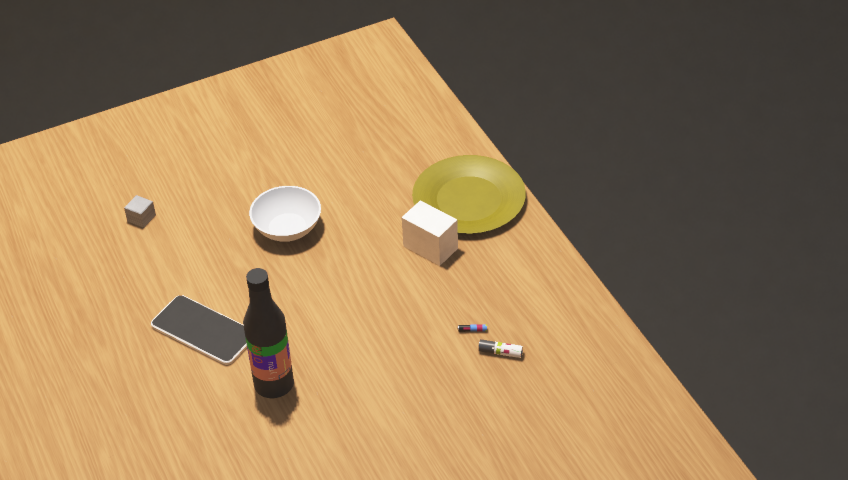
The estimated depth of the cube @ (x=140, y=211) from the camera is 2.59 m.
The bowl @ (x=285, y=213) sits 2.62 m from the camera.
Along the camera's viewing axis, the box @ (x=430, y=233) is 2.49 m out.
